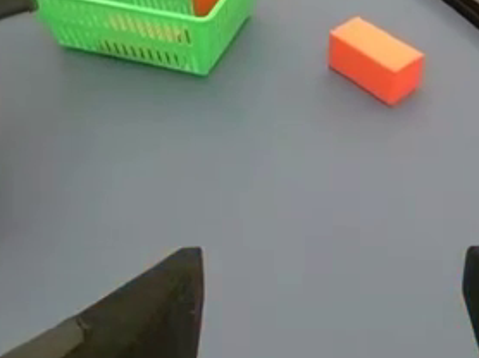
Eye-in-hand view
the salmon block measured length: 6.9 centimetres
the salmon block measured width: 4.1 centimetres
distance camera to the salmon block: 35.8 centimetres
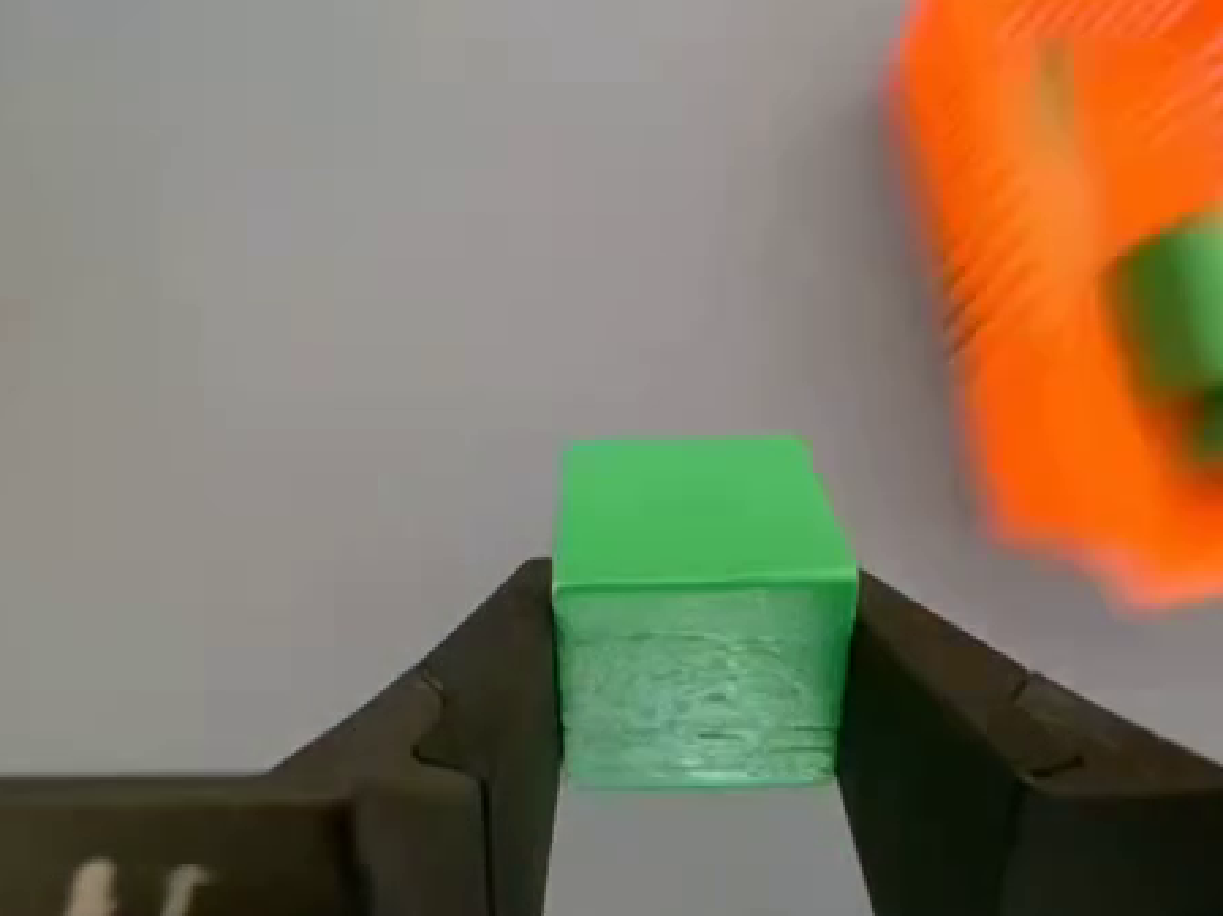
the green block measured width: 2.9 centimetres
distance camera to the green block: 8.3 centimetres
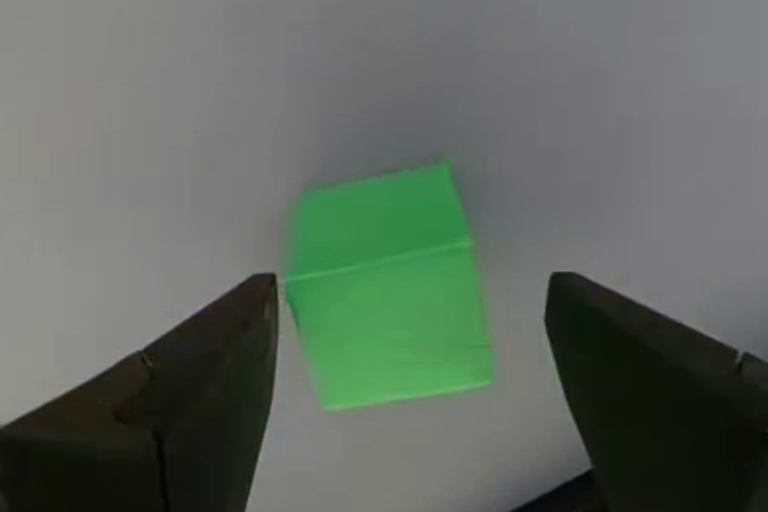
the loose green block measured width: 3.1 centimetres
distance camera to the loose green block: 10.2 centimetres
